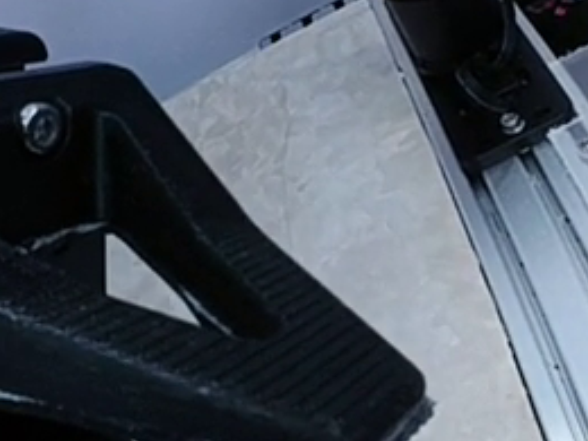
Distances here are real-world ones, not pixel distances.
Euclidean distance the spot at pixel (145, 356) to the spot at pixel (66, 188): 4 cm.
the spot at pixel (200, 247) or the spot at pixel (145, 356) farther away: The spot at pixel (200, 247).
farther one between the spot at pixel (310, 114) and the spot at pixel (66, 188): The spot at pixel (310, 114).
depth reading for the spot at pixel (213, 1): 67 cm.
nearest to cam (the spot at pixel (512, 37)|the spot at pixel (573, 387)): The spot at pixel (573, 387).
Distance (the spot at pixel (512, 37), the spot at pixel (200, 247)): 40 cm.
